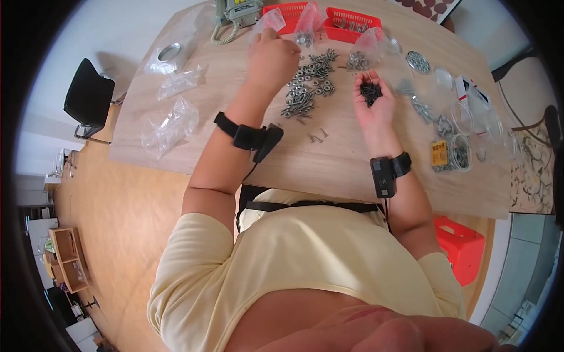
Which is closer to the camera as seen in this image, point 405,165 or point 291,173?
point 405,165

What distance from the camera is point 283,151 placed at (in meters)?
0.368

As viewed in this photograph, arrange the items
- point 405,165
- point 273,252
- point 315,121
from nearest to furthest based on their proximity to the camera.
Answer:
point 273,252
point 405,165
point 315,121

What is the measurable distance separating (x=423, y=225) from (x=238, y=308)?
325 millimetres

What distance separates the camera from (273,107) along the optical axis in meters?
0.370

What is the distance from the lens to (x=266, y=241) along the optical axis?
8.39 inches

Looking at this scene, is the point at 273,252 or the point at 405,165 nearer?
the point at 273,252

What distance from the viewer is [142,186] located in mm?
1213

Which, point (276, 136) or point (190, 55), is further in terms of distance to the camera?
point (190, 55)

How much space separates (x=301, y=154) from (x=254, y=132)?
129 millimetres

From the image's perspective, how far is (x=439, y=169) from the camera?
12.63 inches

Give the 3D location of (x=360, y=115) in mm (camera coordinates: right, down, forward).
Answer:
(123, -126, 295)

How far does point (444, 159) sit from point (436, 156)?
0.100 ft

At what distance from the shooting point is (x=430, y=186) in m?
0.352

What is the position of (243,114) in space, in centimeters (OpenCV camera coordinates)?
(-7.2, -10.1, 23.8)

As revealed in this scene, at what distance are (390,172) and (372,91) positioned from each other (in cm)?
15.8

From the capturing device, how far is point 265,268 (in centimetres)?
18.5

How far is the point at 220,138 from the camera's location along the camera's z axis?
0.251 m

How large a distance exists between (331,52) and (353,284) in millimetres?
490

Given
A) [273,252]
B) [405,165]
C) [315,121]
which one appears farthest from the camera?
[315,121]

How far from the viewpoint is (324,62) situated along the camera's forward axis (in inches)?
14.16

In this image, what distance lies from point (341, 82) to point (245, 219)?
0.430 meters

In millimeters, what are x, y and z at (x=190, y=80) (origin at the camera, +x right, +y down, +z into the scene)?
(-273, -279, 361)
